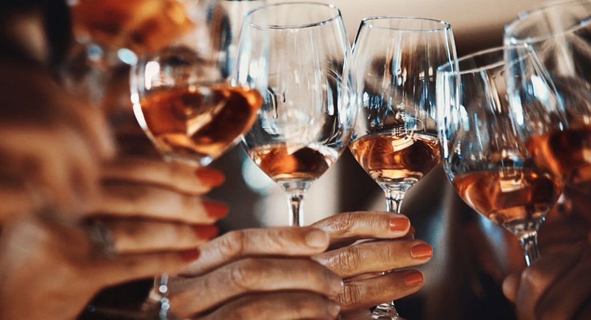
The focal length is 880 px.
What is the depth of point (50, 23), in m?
0.467
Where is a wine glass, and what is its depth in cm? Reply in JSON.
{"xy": [500, 136], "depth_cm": 55.0}
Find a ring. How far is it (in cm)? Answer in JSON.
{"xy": [101, 237], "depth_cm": 43.2}
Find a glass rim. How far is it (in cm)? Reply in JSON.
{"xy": [482, 54], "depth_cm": 61.0}
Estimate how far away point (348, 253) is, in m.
0.633
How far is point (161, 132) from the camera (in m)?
0.446
